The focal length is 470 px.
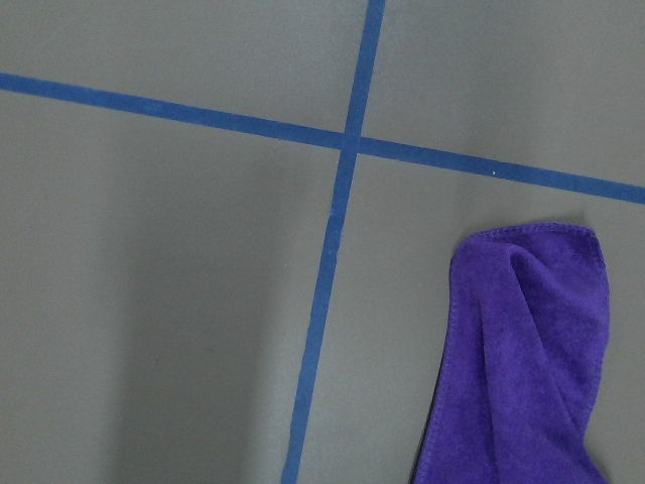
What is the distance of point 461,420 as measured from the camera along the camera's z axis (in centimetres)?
28.4

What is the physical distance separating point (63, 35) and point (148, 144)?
8.2 cm

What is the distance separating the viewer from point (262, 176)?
0.28 meters

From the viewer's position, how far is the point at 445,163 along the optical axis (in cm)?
27.9

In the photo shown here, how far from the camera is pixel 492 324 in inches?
10.23

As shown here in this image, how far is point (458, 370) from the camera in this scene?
0.28 m

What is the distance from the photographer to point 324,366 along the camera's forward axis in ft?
0.94

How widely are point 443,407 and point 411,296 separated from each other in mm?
70

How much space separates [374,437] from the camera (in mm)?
289

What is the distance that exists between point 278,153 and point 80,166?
0.12m

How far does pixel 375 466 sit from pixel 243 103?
0.24 meters

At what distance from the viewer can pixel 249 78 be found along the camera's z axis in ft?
0.91

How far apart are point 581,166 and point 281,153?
179 mm

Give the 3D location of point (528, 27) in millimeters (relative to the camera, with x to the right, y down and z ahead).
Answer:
(121, -125, 274)

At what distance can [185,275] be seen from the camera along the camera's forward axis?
0.28m

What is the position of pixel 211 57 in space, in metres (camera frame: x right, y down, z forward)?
(-0.067, -0.109, 0.277)

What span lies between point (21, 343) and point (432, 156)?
10.93 inches

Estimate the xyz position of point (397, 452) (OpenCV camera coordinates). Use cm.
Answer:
(4.6, 13.2, 29.0)
